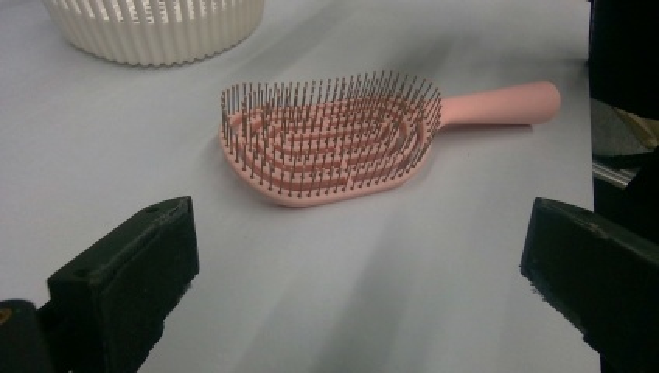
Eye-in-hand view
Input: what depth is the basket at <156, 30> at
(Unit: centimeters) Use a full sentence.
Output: From the viewpoint of this photo, the basket at <156, 30> is 19.8 centimeters away.
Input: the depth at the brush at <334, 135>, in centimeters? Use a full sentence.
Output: The estimated depth of the brush at <334, 135> from the camera is 19.3 centimeters.
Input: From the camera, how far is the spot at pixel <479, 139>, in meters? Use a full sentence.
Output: The spot at pixel <479, 139> lies at roughly 0.233 meters from the camera.
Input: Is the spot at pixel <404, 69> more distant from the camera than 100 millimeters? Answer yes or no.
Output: yes
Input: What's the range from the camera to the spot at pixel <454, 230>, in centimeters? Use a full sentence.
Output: From the viewpoint of this photo, the spot at pixel <454, 230> is 18.1 centimeters away.
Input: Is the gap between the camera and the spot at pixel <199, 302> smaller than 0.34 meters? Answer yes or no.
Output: yes
